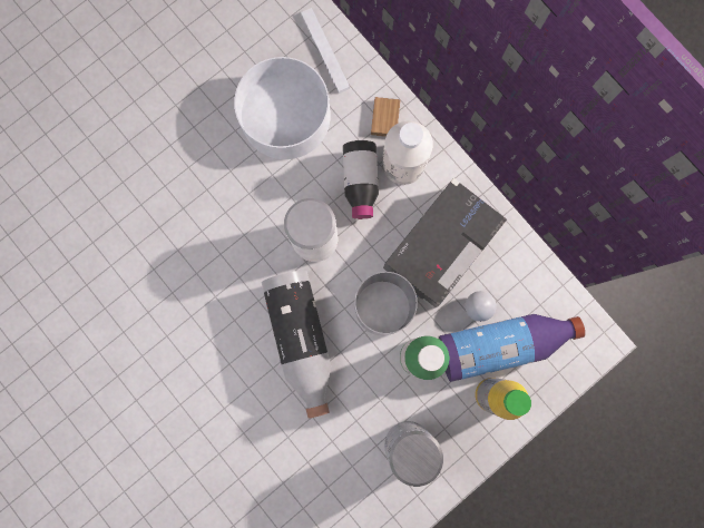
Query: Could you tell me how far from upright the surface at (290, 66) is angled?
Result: 0°.
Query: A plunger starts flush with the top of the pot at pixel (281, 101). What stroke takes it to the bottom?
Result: 5 centimeters.
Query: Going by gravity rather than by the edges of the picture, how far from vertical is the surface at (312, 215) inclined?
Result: 90°.
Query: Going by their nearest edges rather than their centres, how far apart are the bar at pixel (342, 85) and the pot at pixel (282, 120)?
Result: 2 centimeters.
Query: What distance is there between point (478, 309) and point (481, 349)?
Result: 6 centimeters.
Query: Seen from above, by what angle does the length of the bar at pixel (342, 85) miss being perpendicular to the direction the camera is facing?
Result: 65°.
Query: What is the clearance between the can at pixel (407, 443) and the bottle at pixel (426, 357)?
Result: 6 centimeters.
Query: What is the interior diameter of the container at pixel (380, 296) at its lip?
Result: 8 centimeters.
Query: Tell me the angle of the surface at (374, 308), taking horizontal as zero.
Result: 0°.
